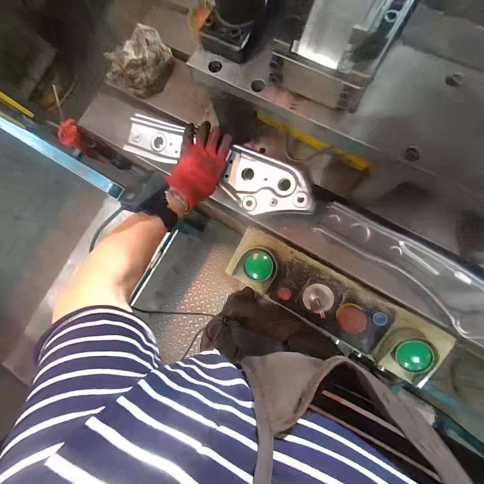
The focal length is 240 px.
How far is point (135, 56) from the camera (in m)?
0.604
